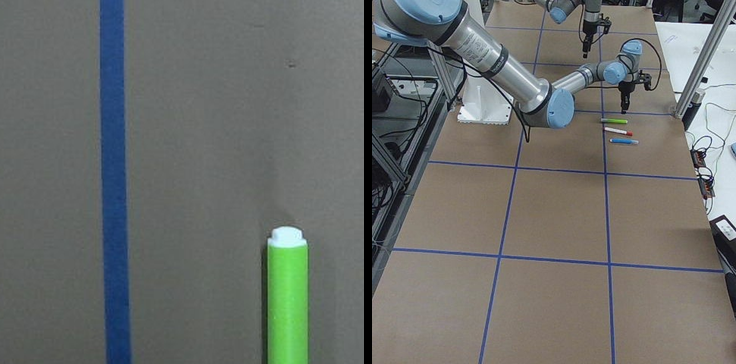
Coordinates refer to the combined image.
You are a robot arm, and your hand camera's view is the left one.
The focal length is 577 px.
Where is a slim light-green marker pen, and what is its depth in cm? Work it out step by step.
Pixel: (287, 318)
Opposite edges: (267, 312), (308, 312)
Size in the image = 308 - 267 = 41 px
Physical size: about 1.6 cm
Distance = focal length * physical size / size in the image = 577 * 1.6 / 41 = 22.5 cm
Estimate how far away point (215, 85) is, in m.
0.238
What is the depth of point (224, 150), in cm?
23.6
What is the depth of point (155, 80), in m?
0.238
